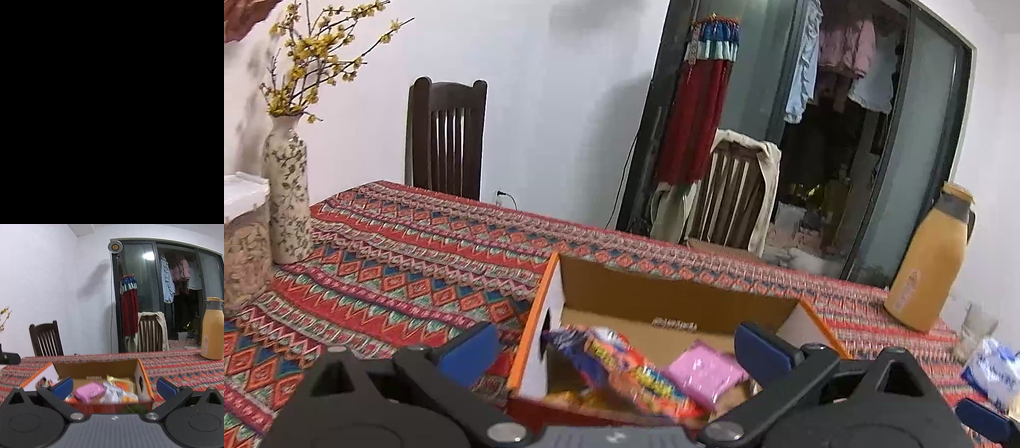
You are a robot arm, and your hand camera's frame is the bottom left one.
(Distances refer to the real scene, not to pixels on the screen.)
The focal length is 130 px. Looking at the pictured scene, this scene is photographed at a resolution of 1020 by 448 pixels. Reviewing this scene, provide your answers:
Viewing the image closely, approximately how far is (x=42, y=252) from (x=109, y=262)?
115.5cm

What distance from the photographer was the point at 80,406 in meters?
0.213

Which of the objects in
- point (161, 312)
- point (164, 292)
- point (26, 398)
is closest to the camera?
point (26, 398)

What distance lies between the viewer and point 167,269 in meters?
2.294

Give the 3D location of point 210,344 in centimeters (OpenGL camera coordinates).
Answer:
(48.5, -2.7, -49.4)

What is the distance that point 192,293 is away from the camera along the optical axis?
3151 mm

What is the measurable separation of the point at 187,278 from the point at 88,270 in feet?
6.621

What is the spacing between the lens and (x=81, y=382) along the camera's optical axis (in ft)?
1.412

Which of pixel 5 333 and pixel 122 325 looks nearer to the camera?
pixel 5 333

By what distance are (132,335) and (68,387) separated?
152.5cm

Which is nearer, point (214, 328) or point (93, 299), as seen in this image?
point (214, 328)

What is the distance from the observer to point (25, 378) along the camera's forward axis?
459mm

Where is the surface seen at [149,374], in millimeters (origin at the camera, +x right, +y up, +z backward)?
(142, -141, -448)

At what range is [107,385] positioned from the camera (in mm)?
297

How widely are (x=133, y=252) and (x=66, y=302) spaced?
1.469m

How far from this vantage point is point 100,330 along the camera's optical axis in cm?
202.5

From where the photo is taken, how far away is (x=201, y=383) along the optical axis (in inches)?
12.84

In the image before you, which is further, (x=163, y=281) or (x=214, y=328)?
(x=163, y=281)

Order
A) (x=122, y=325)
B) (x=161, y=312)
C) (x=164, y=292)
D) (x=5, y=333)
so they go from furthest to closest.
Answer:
(x=164, y=292), (x=122, y=325), (x=161, y=312), (x=5, y=333)

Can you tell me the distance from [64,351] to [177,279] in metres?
2.802

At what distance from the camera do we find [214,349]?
0.479m

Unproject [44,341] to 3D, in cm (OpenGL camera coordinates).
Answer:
(-60.8, -3.6, -104.4)

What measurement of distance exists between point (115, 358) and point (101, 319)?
141.0cm
